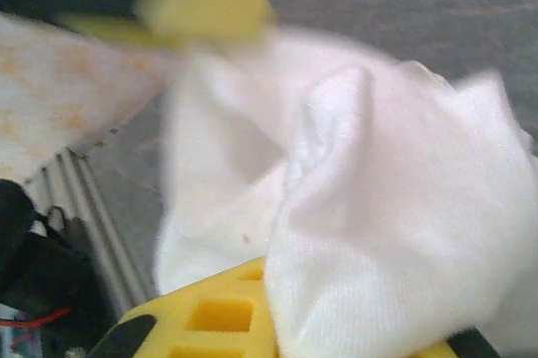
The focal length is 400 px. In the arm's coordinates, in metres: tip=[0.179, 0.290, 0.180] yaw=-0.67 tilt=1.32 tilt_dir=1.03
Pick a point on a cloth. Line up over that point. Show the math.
Cloth: at (388, 188)
Going straight down, the gripper lands: below the picture
Gap right in the picture ≈ 0.029 m
Gap up in the picture ≈ 0.002 m
Picture right, in the arm's axes = (cos(yaw), sin(yaw)) = (cos(-0.67), sin(-0.67)) = (0.784, -0.621)
Picture up, in the arm's axes = (-sin(yaw), cos(yaw)) = (0.621, 0.784)
Move = gap right × picture right + gap up × picture up = 0.029 × (0.784, -0.621) + 0.002 × (0.621, 0.784) = (0.024, -0.016) m
Target = tip + move = (0.179, 0.290) + (0.024, -0.016) = (0.203, 0.274) m
Distance to move = √(0.024² + (-0.016)²) = 0.029 m
Lined up before moving (within 0.02 m)? 0.029 ≥ 0.02, so no
